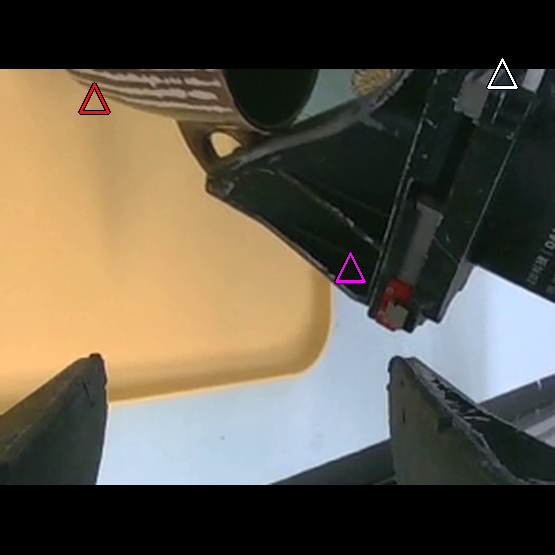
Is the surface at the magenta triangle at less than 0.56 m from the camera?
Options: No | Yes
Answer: Yes
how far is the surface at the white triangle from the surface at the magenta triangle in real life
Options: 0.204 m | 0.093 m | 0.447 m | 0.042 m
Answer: 0.093 m
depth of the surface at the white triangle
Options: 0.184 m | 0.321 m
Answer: 0.184 m
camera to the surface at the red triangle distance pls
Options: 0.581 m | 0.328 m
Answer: 0.328 m
